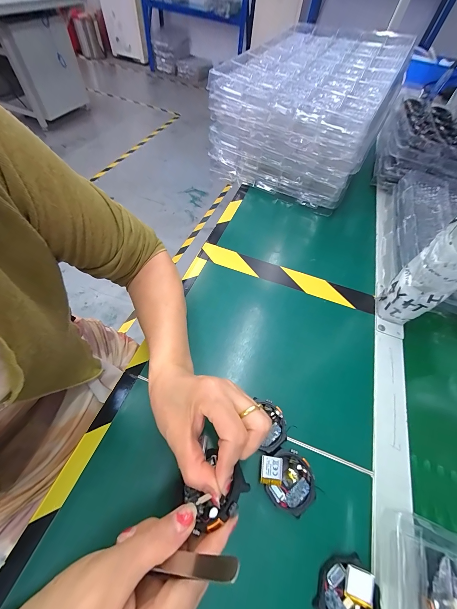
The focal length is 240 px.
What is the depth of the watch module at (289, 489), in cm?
23.8
